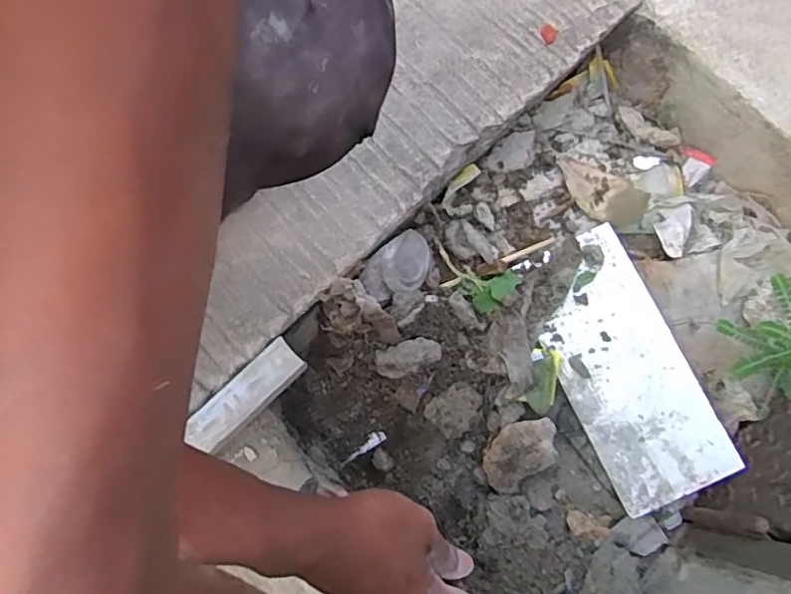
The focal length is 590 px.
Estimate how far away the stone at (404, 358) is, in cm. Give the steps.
Opposite edges: (375, 369), (441, 346)
Physical size ~ 6.2 cm
Size in pixels = sqrt((441 - 375)**2 + (369 - 346)**2) = 70 px
Distance = focal length * physical size / size in pixels = 590 * 6.2 / 70 = 52.3 cm
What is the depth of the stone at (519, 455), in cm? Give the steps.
Opposite edges: (482, 456), (558, 456)
Physical size ~ 6.5 cm
Size in pixels = 558 - 482 = 76 px
Distance = focal length * physical size / size in pixels = 590 * 6.5 / 76 = 50.5 cm
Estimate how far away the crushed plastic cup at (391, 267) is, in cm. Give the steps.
Opposite edges: (366, 291), (429, 246)
Physical size ~ 6.9 cm
Size in pixels = sqrt((429 - 366)**2 + (291 - 246)**2) = 77 px
Distance = focal length * physical size / size in pixels = 590 * 6.9 / 77 = 52.9 cm
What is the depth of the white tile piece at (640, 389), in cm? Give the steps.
Opposite edges: (577, 234), (715, 483)
Physical size ~ 25.5 cm
Size in pixels = sqrt((715 - 577)**2 + (483 - 234)**2) = 285 px
Distance = focal length * physical size / size in pixels = 590 * 25.5 / 285 = 52.8 cm
